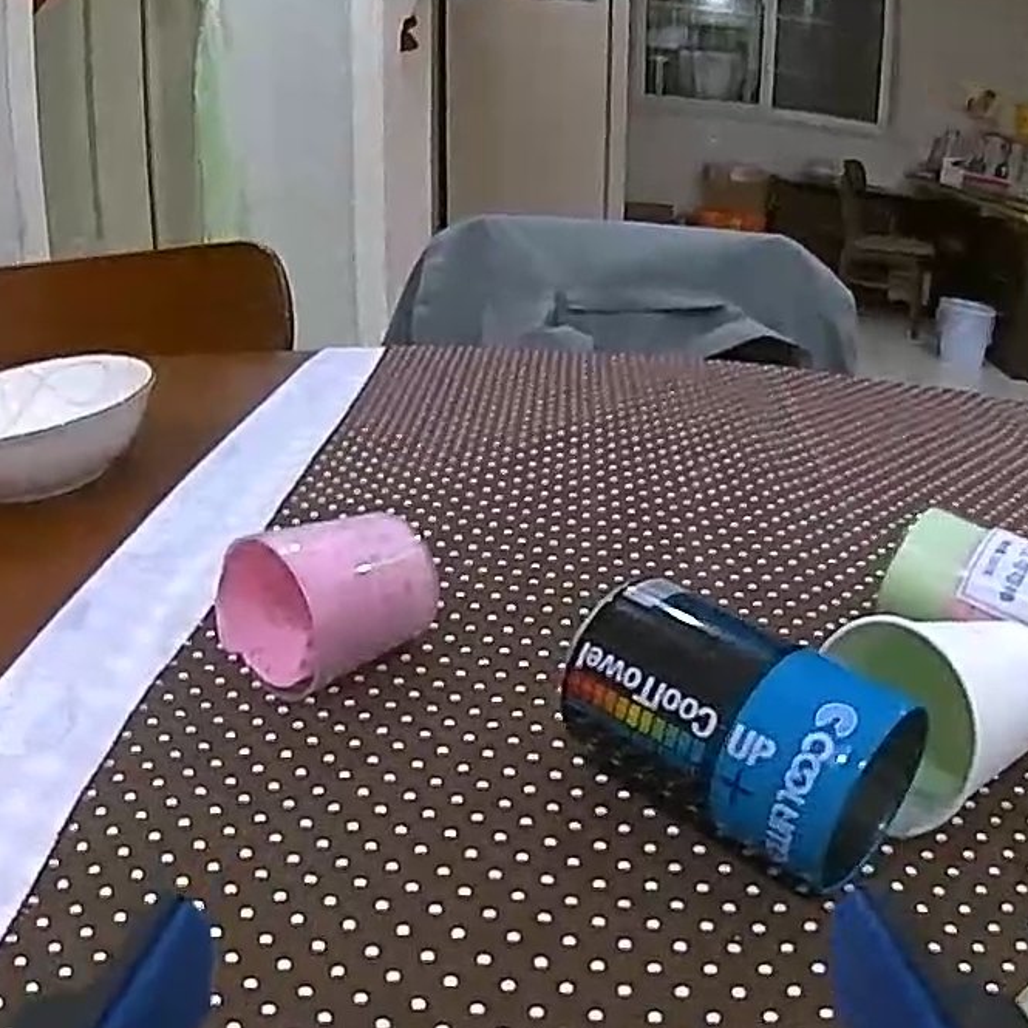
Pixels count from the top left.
(1) If every pixel's x is replaced by the image width minus x, which side of the white cup at (991, 688) does the pink cup at (331, 599) land on, right or left?
Solution: right
(2) False or true: from the camera, it is false that the blue can-like cup at (718, 716) is left of the pink cup at (331, 599)?
Solution: true
(3) Which way must the camera pan, right or left, for the white cup at (991, 688) to leave the frame without ever passing the middle?
Solution: left
(4) What sign is the blue can-like cup at (718, 716)'s horizontal offset from centre if rightward counts as positive, positive or negative?
Solution: positive
